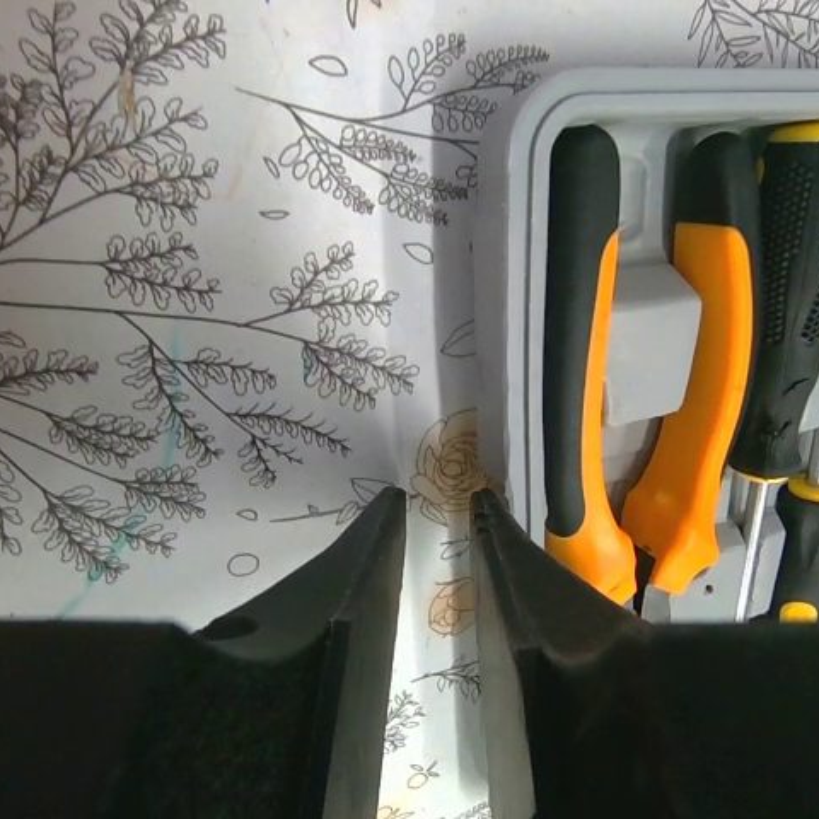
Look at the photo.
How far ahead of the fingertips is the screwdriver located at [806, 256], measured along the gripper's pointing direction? The screwdriver located at [806, 256] is 4cm ahead.
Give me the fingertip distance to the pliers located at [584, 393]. That's about 4cm.
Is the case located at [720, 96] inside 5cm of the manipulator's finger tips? no
